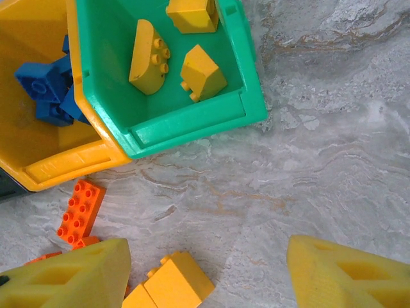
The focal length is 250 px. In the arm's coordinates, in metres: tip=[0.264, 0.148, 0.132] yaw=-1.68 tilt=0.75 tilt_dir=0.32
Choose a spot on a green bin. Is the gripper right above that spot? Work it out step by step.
Green bin: pixel (192, 125)
Going straight down, the gripper lands at: (261, 228)
Error right in the picture ~ -0.041 m
Error up in the picture ~ 0.080 m
Picture right, in the arm's axes = (cos(yaw), sin(yaw)) = (cos(-1.68), sin(-1.68)) = (-0.109, -0.994)
Picture up, in the arm's axes = (-sin(yaw), cos(yaw)) = (0.994, -0.109)
Move = error right * picture right + error up * picture up = -0.041 * (-0.109, -0.994) + 0.080 * (0.994, -0.109) = (0.084, 0.032) m
Goal = tip + move = (0.264, 0.148) + (0.084, 0.032) = (0.348, 0.180) m
Distance to move = sqrt(0.084**2 + 0.032**2) = 0.090 m
Lined up (within 0.02 m)? 0.090 >= 0.02, so no
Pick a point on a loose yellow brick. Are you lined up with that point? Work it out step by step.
Loose yellow brick: pixel (170, 282)
Going straight down, the gripper lands at: (261, 228)
Error right in the picture ~ -0.064 m
Error up in the picture ~ -0.037 m
Picture right, in the arm's axes = (cos(yaw), sin(yaw)) = (cos(-1.68), sin(-1.68)) = (-0.109, -0.994)
Picture up, in the arm's axes = (-sin(yaw), cos(yaw)) = (0.994, -0.109)
Move = error right * picture right + error up * picture up = -0.064 * (-0.109, -0.994) + (-0.037) * (0.994, -0.109) = (-0.030, 0.068) m
Goal = tip + move = (0.264, 0.148) + (-0.030, 0.068) = (0.234, 0.216) m
Distance to move = sqrt((-0.030)**2 + 0.068**2) = 0.074 m
Lined up (within 0.02 m)? 0.074 >= 0.02, so no
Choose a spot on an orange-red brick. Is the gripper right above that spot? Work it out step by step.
Orange-red brick: pixel (80, 212)
Going straight down, the gripper lands at: (261, 228)
Error right in the picture ~ -0.175 m
Error up in the picture ~ 0.016 m
Picture right, in the arm's axes = (cos(yaw), sin(yaw)) = (cos(-1.68), sin(-1.68)) = (-0.109, -0.994)
Picture up, in the arm's axes = (-sin(yaw), cos(yaw)) = (0.994, -0.109)
Move = error right * picture right + error up * picture up = -0.175 * (-0.109, -0.994) + 0.016 * (0.994, -0.109) = (0.035, 0.172) m
Goal = tip + move = (0.264, 0.148) + (0.035, 0.172) = (0.299, 0.320) m
Distance to move = sqrt(0.035**2 + 0.172**2) = 0.176 m
Lined up (within 0.02 m)? 0.176 >= 0.02, so no
